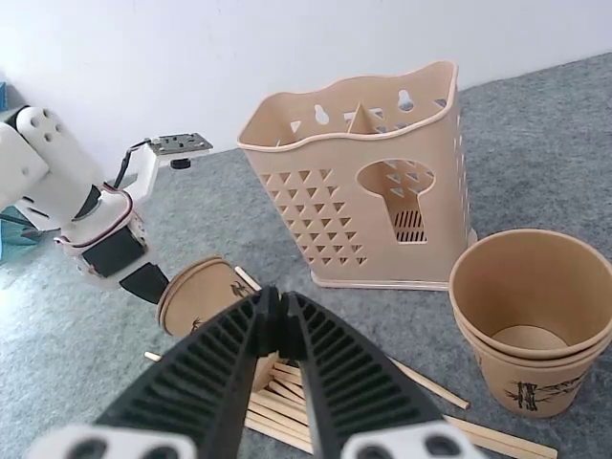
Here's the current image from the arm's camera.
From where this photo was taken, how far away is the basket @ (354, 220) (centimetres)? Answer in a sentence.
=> From the viewpoint of this photo, the basket @ (354, 220) is 31.7 centimetres away.
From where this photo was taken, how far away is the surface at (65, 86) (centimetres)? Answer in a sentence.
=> From the viewpoint of this photo, the surface at (65, 86) is 60.7 centimetres away.
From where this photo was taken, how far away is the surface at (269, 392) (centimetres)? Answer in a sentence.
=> From the viewpoint of this photo, the surface at (269, 392) is 33.1 centimetres away.
